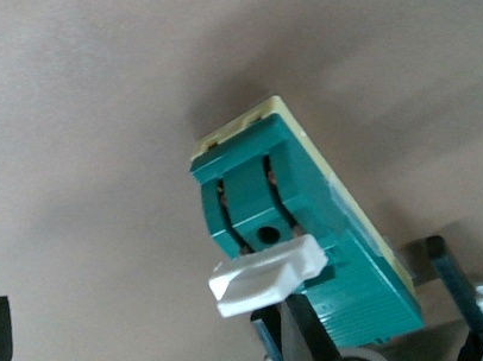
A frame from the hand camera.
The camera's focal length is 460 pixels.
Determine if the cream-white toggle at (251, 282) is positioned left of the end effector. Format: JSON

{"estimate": false}

